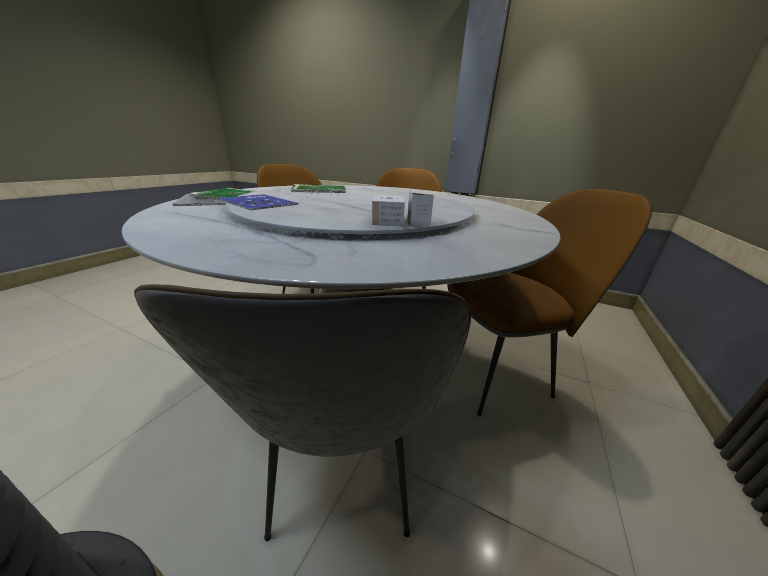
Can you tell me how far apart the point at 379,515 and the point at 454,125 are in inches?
89.55

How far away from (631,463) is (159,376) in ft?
6.478

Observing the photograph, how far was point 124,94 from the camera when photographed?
233.0 centimetres

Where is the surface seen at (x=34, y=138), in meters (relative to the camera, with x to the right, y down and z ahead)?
(-2.418, -1.034, 1.964)

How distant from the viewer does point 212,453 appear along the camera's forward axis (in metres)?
1.002

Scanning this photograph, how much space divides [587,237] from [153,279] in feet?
9.377

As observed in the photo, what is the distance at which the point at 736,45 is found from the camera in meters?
1.454

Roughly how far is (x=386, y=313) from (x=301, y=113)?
2.994 metres

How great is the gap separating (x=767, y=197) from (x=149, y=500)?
2540mm

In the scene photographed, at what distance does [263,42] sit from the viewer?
253.7 centimetres

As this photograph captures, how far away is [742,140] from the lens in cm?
140.1

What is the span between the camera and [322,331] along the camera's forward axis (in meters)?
0.254

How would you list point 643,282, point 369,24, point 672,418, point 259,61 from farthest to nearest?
point 259,61 > point 369,24 > point 643,282 > point 672,418

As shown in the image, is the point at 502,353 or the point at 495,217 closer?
the point at 495,217

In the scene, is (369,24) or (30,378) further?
(369,24)

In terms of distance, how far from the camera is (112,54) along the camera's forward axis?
221.6 cm

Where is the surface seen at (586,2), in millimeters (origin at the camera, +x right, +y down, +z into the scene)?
(1155, -1628, 1618)

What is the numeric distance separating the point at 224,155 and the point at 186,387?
2881 millimetres

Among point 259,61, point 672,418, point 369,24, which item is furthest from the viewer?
point 259,61

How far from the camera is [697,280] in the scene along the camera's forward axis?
4.825 feet

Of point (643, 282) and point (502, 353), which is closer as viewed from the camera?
point (502, 353)

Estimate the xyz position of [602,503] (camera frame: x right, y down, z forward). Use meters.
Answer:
(0.697, 0.688, 0.906)

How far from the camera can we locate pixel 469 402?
125.1 cm
